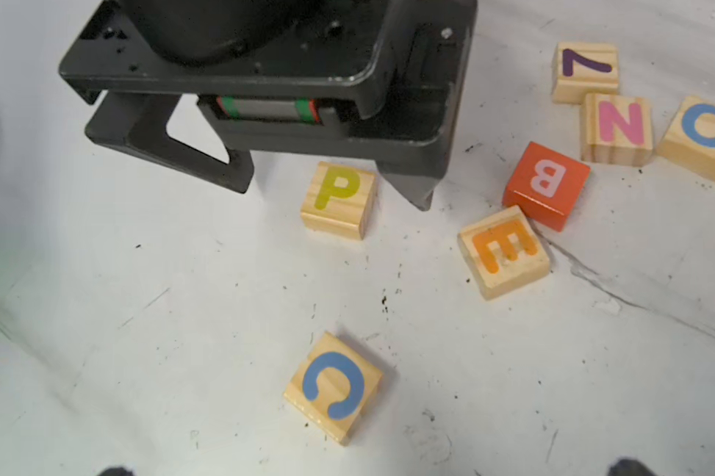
Q: Give me the depth of the block seen at <331, 389>. Give it in inches. A rough figure will do. Format: JSON
A: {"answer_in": 8}
Q: I'm about to grab the block seen at <331, 389>. How wide is it? Give it in inches. A rough figure will do. Format: JSON
A: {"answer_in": 1}
